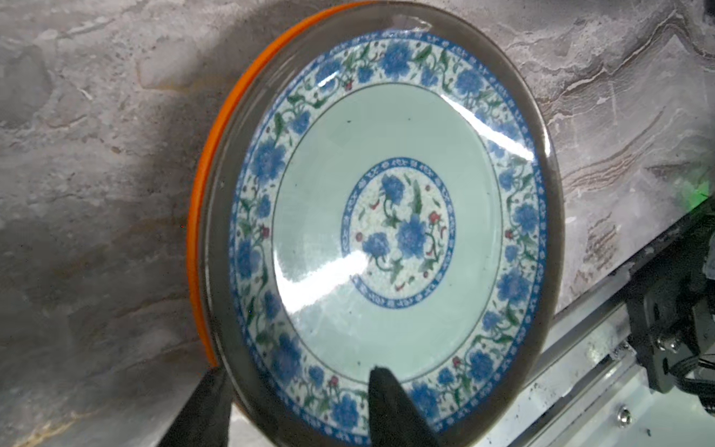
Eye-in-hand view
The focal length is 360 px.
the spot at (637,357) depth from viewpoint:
262 millimeters.
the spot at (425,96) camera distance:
142 millimeters.
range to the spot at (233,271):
110 millimeters.
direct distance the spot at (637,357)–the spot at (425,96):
223 millimeters.
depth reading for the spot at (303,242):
131 millimeters.
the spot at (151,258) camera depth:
113 millimeters.
